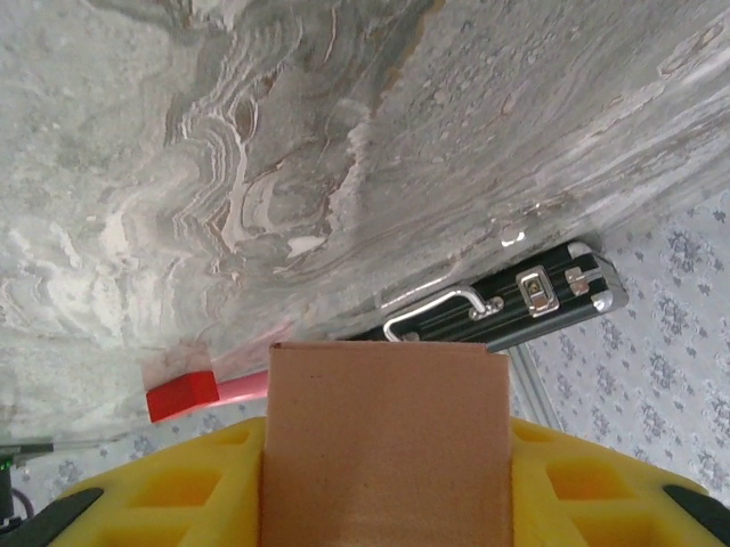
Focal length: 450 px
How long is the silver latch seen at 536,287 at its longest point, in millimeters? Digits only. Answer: 40
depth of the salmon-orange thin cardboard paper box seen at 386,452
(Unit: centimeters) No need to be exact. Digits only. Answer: 7
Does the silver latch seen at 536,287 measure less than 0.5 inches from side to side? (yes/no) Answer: No
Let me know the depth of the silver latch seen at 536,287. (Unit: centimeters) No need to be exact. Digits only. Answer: 39
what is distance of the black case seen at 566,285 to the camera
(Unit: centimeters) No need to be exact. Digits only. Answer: 38
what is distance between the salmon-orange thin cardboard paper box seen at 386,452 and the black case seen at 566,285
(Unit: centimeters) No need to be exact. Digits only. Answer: 35
